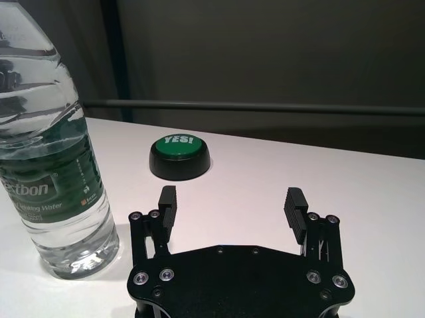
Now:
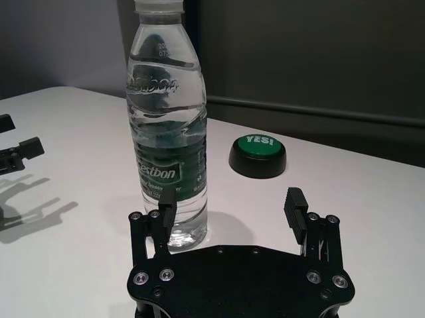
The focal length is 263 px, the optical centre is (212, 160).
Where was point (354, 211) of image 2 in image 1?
[278, 200]
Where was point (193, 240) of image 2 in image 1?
[101, 260]
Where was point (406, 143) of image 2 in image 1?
[332, 128]
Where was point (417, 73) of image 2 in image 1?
[331, 63]
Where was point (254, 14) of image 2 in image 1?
[174, 13]
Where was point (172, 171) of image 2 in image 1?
[44, 186]
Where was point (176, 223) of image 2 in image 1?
[69, 246]
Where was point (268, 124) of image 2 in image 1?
[204, 124]
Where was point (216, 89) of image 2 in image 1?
[146, 93]
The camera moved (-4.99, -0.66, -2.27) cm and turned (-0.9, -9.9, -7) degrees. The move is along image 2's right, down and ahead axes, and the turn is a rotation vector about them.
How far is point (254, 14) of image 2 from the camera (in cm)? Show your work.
In image 1: (174, 13)
Lens distortion: small
Corrected for the turn = (174, 13) rotated by (0.9, 9.9, 7) degrees = (238, 7)
Disparity in x = 238 - 254 = -16 px
Pixels from centre = 238 - 212 = 26 px
Depth = (focal length * move right - pixels from centre * move ahead) / disparity = (263 * (-4.99) - 26 * (-2.27)) / (-16) = (-1312.37 - (-59.02)) / (-16) = -1253.35 / (-16) = 78.3 cm
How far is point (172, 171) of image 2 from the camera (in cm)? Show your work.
In image 1: (44, 186)
Lens distortion: small
Corrected for the turn = (44, 186) rotated by (0.9, 9.9, 7) degrees = (101, 164)
Disparity in x = 101 - 172 = -71 px
Pixels from centre = 101 - 212 = -111 px
Depth = (focal length * move right - pixels from centre * move ahead) / disparity = (263 * (-4.99) - (-111) * (-2.27)) / (-71) = (-1312.37 - 251.97) / (-71) = -1564.34 / (-71) = 22.0 cm
